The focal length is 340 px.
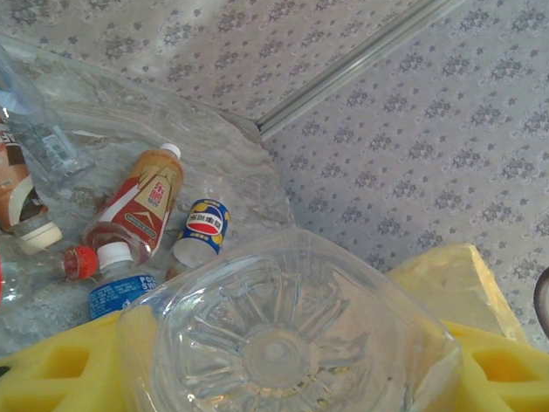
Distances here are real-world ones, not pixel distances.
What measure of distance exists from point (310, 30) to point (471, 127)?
361 millimetres

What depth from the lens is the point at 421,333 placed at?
0.07 meters

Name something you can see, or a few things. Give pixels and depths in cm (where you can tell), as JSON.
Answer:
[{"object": "clear plastic bottle", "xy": [274, 346]}, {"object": "blue-labelled crushed bottle", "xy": [200, 230], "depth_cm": 43.3}]

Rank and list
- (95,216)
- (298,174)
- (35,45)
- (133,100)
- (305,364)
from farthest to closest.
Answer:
(298,174)
(133,100)
(35,45)
(95,216)
(305,364)

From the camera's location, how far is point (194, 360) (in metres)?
0.07

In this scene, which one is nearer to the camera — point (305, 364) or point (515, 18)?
point (305, 364)

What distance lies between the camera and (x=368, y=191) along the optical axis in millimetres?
762

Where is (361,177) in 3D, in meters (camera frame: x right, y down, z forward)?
(0.197, -0.064, 0.770)

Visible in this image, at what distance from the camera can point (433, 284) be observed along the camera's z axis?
0.46 m

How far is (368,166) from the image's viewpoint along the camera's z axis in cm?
76.1

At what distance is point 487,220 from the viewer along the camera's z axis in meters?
0.64

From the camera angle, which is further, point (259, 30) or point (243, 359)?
point (259, 30)

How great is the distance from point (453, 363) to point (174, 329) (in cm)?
5.7

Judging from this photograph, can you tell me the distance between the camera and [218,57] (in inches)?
23.73

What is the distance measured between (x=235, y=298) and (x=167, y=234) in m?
0.40

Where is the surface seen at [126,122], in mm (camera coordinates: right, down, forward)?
(-213, -120, 492)

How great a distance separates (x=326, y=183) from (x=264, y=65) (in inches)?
11.81

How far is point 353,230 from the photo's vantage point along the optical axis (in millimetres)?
782
